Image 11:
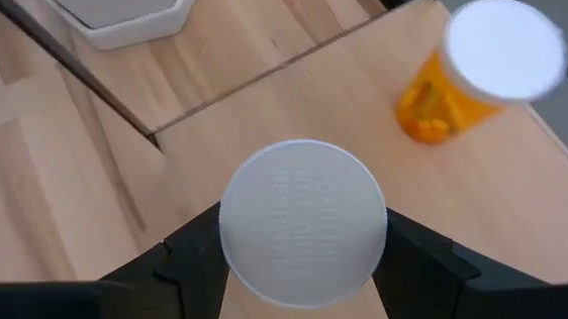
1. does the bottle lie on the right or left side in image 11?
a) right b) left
a
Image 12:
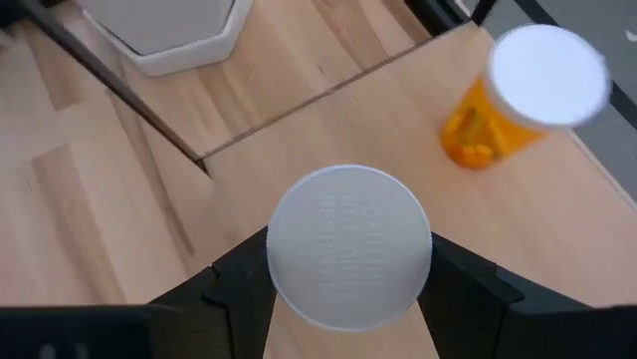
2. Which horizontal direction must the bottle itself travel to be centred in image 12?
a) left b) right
a
